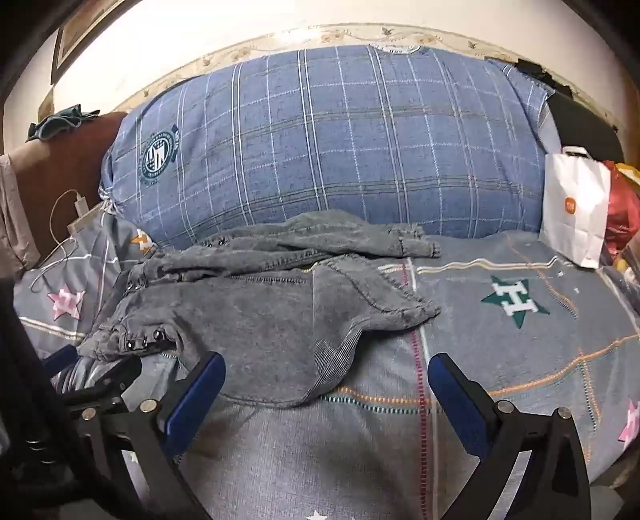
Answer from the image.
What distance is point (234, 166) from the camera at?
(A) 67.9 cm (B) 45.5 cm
B
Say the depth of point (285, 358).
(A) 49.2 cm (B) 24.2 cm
B
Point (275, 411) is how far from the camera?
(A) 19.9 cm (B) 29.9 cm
A
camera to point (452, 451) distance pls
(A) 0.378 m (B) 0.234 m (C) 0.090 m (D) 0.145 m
D
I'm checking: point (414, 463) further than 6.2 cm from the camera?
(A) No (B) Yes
B
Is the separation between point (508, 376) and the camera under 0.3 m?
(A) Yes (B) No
A
